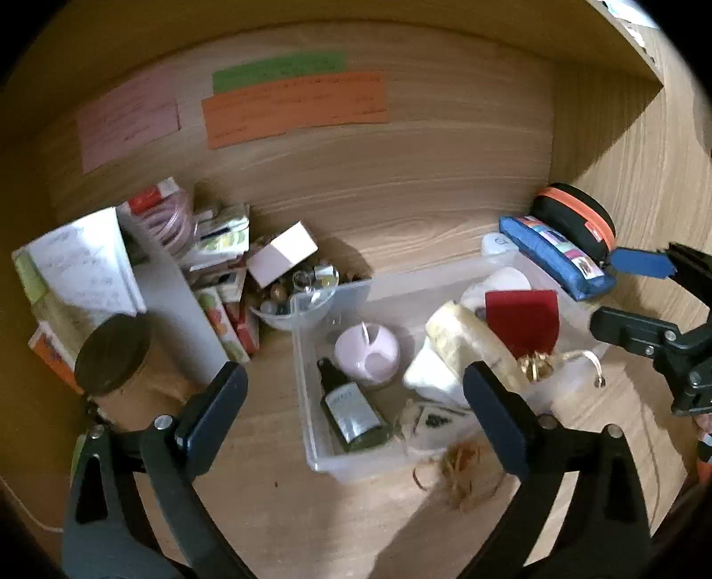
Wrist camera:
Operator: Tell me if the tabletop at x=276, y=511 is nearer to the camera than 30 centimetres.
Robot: Yes
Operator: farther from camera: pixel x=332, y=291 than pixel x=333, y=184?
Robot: No
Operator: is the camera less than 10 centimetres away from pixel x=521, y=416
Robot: Yes
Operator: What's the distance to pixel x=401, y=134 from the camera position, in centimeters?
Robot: 29.0
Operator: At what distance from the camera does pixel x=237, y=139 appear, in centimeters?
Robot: 24.3
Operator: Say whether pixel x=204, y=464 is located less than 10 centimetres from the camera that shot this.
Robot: Yes
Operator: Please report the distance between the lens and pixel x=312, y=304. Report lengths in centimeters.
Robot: 25.8
